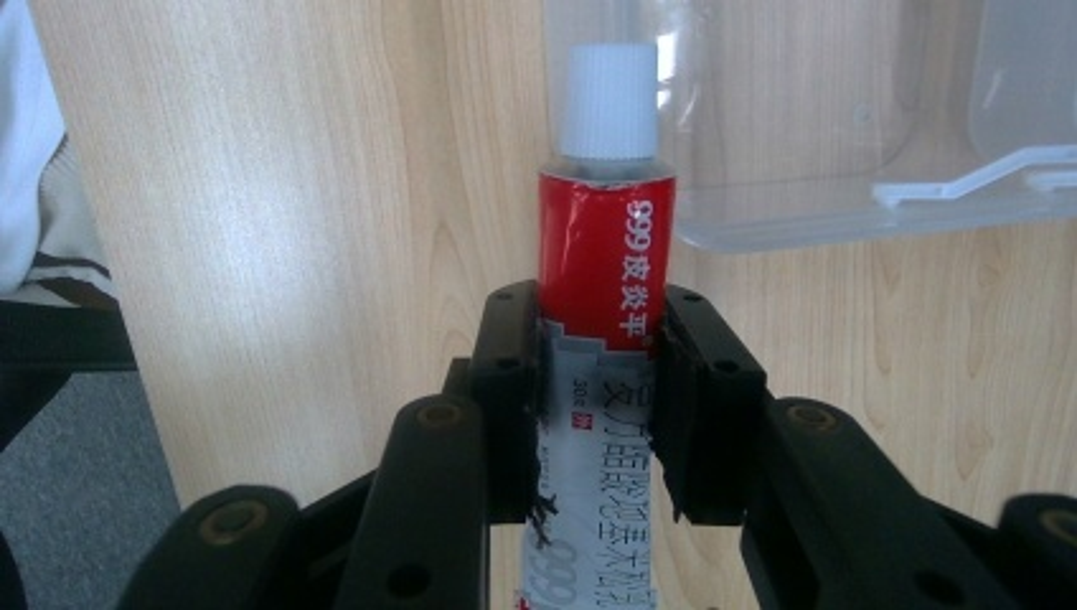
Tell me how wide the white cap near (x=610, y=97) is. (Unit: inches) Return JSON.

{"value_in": 0.5}

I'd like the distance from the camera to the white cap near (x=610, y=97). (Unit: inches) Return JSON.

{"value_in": 3.3}

